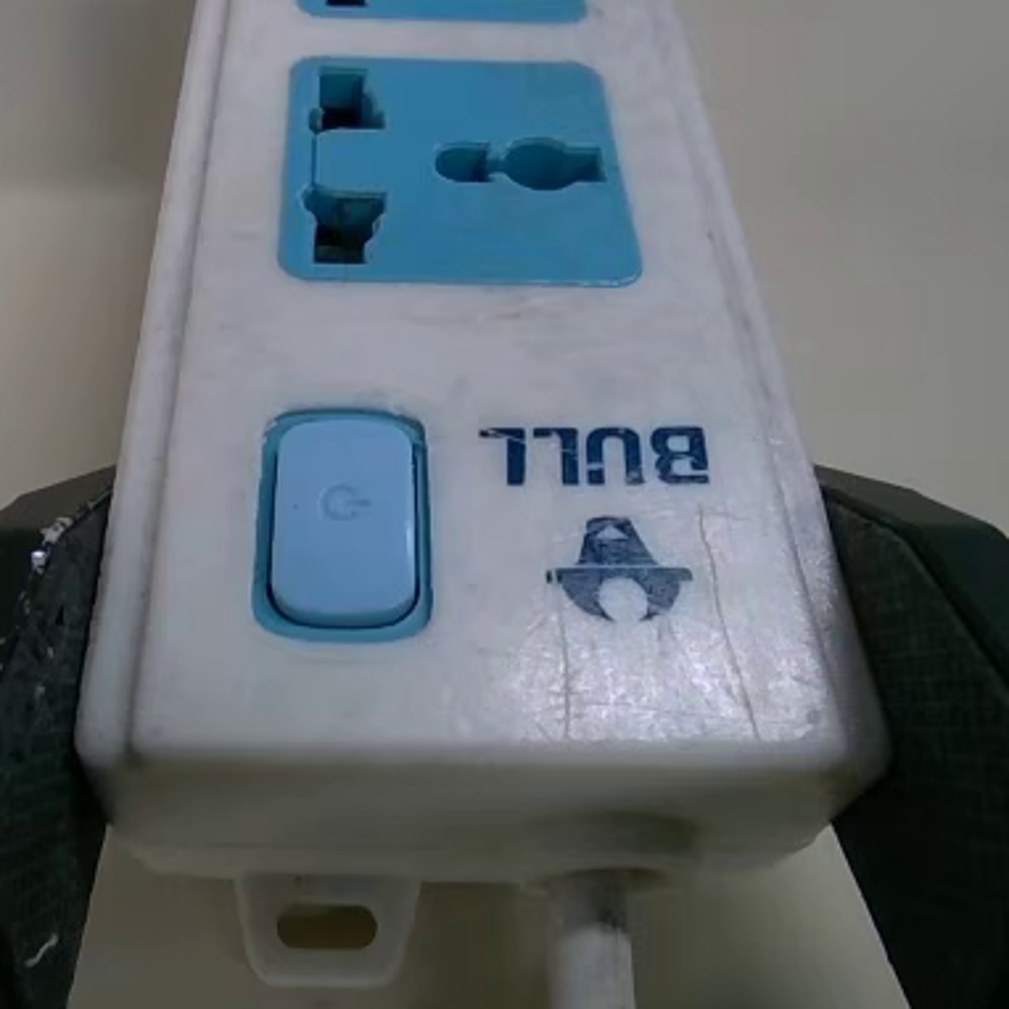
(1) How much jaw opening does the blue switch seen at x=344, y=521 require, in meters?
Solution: 0.012
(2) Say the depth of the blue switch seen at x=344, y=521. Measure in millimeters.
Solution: 76
